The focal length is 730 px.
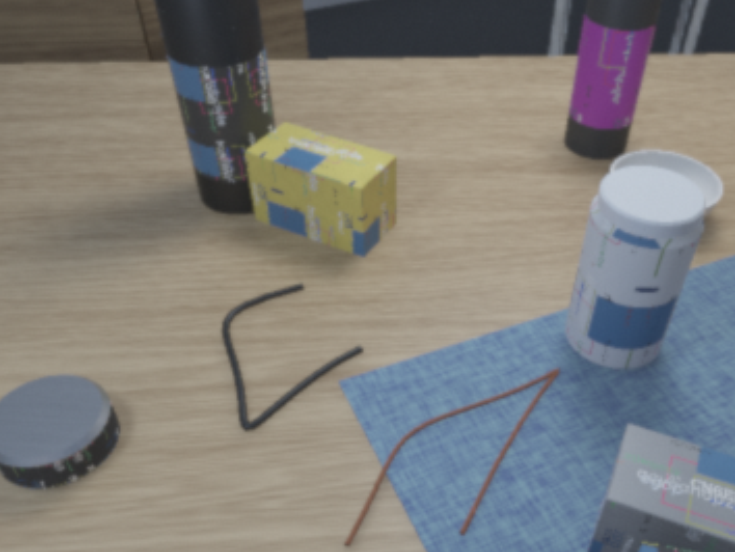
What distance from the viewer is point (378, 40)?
8.811 feet

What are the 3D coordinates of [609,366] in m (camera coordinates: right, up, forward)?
(0.202, -0.075, 0.590)

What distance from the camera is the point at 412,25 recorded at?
2.784 metres

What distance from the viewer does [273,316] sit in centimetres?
66.6

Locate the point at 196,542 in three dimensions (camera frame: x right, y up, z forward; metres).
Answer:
(-0.115, -0.180, 0.492)

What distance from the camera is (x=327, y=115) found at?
95.1 cm

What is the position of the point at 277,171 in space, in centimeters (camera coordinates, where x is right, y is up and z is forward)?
(-8.3, 9.7, 72.2)

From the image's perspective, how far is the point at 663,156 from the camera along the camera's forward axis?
2.595ft

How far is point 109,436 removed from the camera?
1.783 ft

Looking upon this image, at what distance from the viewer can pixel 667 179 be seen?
543 mm

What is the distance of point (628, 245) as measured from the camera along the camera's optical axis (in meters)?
0.517

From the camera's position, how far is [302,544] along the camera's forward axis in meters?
0.487
